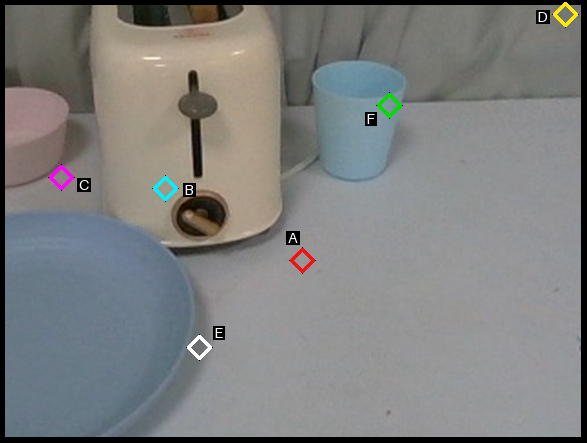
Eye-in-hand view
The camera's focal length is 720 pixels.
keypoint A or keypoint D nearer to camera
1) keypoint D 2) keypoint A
2)

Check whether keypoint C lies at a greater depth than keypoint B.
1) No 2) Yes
2)

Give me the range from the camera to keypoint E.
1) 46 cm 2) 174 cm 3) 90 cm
1)

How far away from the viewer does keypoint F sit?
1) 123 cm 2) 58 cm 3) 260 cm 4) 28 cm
2)

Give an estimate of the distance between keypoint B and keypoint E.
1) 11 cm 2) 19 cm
1)

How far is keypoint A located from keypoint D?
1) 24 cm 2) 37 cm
2)

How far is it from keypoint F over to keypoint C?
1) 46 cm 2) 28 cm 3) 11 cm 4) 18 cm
2)

